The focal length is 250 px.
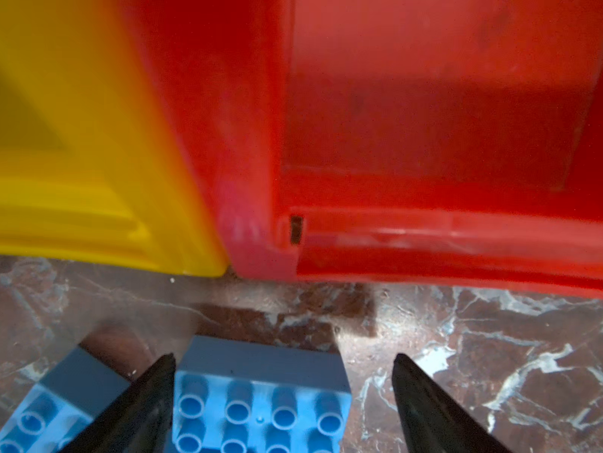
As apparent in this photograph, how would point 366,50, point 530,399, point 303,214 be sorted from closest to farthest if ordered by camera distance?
point 303,214, point 366,50, point 530,399

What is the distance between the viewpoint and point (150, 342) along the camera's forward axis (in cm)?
10.4

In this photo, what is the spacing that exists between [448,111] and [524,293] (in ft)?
0.25

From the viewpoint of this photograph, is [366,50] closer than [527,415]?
Yes

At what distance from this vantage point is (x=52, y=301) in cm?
9.7

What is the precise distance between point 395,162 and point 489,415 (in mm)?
120

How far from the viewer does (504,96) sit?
0.09 metres

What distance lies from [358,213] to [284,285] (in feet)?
0.20

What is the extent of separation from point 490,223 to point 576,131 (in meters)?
0.07

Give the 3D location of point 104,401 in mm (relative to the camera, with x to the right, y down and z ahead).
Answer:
(-78, 65, 95)

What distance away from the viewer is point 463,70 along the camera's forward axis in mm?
85

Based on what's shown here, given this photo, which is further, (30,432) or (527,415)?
(527,415)

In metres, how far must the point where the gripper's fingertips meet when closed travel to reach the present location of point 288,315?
0.02

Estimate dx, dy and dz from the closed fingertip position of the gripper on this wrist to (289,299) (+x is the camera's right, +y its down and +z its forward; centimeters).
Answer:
(0.3, -2.3, 0.9)

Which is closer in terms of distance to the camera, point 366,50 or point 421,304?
point 366,50

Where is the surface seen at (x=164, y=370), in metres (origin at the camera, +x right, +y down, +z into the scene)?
(-0.047, 0.046, 0.084)

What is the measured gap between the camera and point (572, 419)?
127 millimetres

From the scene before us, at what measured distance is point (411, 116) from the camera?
87mm

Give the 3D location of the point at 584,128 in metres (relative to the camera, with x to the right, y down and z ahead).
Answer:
(0.094, -0.031, 0.091)

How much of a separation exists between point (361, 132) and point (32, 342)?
156 mm

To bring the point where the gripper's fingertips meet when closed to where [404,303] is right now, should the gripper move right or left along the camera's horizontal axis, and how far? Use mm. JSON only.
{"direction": "right", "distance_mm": 49}

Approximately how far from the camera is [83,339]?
10.2 cm

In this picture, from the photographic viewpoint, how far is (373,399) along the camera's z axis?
118mm

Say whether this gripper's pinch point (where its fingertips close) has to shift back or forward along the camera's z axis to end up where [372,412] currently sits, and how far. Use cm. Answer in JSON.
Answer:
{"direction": "forward", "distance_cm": 2.6}

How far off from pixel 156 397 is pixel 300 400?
4.8cm

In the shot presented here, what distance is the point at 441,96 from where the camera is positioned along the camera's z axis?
0.09m

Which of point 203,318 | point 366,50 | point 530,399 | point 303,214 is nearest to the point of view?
point 303,214
